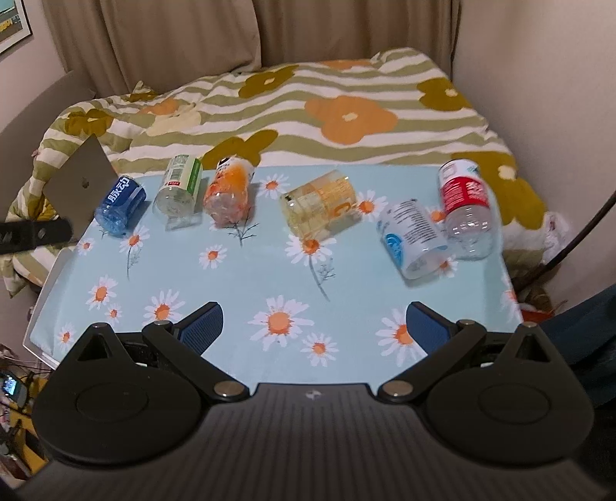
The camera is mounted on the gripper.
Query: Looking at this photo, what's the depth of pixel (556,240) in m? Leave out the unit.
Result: 0.577
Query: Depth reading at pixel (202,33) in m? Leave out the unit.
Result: 1.084
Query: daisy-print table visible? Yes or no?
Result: Yes.
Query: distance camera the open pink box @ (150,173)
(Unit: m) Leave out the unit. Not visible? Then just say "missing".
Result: missing
